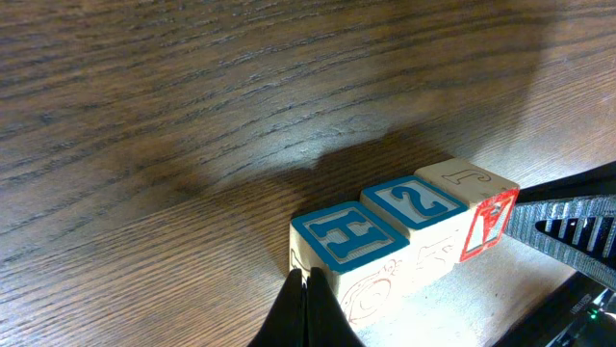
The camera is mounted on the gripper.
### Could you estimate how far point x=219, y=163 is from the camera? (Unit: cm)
around 8.9 centimetres

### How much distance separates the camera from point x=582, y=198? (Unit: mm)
around 122 millimetres

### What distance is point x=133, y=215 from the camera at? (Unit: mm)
around 83 millimetres

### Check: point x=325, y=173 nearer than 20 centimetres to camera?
yes

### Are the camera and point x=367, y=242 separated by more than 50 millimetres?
yes

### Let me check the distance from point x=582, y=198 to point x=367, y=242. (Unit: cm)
around 9.3 centimetres

